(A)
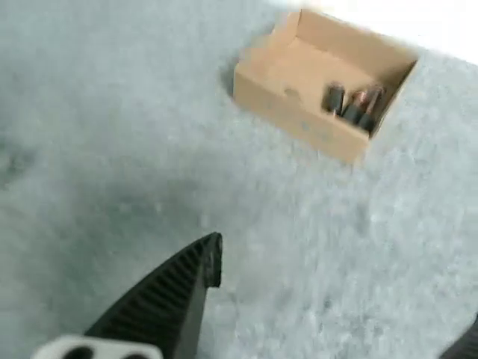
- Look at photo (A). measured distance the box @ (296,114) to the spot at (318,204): 9.1 centimeters
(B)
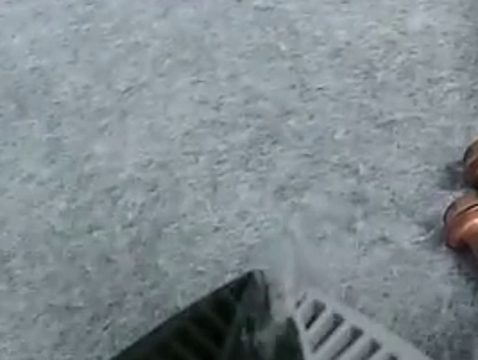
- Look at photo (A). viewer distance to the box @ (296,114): 33.2 centimeters
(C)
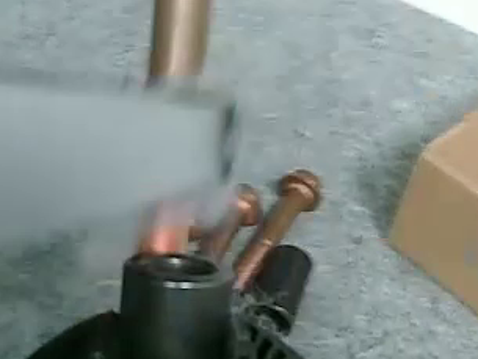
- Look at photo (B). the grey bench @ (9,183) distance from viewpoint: 33.1 centimeters
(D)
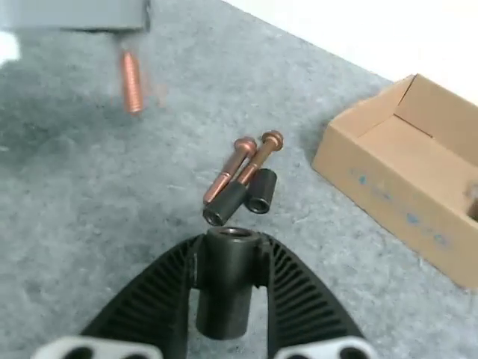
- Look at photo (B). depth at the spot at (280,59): 34.9 centimeters
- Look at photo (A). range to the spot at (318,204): 32.2 centimeters
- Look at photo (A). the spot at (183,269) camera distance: 10.6 centimeters
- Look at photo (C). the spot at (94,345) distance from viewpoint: 11.5 centimeters
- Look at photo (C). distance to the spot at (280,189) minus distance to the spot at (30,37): -6.9 centimeters
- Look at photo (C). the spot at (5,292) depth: 25.2 centimeters
